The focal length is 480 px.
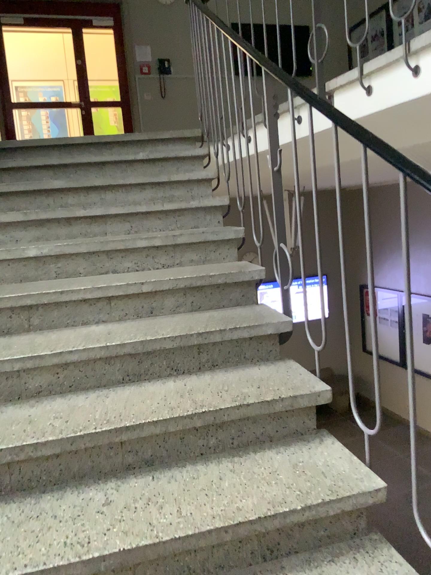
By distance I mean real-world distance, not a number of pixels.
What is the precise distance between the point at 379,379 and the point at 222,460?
0.52 m

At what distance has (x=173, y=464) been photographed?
1.41m

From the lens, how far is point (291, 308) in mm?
1746

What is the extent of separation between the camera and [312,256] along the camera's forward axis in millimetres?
1742

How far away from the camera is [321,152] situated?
2.64 meters

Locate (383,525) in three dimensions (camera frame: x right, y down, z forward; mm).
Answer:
(452, 651, 1278)

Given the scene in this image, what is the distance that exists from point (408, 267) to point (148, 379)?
0.98m

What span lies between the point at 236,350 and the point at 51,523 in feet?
2.71

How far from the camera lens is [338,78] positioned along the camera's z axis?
2.29m

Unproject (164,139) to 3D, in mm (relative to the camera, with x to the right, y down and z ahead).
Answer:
(-337, -943, 3186)

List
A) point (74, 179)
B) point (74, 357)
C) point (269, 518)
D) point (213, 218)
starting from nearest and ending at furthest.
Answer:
point (269, 518)
point (74, 357)
point (213, 218)
point (74, 179)

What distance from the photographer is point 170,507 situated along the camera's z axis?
1207 mm

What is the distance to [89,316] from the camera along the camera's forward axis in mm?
1915

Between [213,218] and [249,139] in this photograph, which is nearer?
[249,139]

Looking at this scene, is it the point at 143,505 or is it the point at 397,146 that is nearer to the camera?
the point at 143,505

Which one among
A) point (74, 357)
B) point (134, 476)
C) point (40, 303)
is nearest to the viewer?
point (134, 476)

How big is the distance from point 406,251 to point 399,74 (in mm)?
1262

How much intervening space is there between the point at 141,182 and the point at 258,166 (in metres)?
0.94

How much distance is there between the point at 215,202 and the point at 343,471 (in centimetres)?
161

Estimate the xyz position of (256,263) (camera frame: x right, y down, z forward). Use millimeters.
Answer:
(185, -82, 2137)

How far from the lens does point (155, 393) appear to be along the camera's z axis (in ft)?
5.15

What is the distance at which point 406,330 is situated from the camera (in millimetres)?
1099

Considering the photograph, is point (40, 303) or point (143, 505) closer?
point (143, 505)
